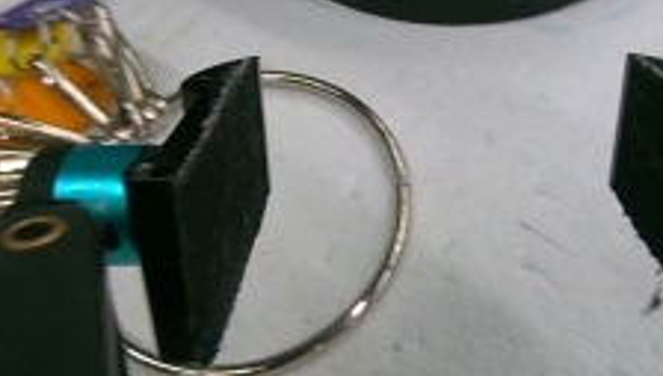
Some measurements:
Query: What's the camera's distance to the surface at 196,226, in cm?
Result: I'd estimate 8cm.
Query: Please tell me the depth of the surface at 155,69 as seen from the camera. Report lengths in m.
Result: The surface at 155,69 sits about 0.20m away.
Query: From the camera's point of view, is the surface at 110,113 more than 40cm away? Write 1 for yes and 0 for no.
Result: 0
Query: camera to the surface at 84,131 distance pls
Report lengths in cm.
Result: It's 18cm away.
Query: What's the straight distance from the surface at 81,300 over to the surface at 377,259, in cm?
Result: My estimate is 10cm.
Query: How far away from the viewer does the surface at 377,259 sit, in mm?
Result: About 154mm.
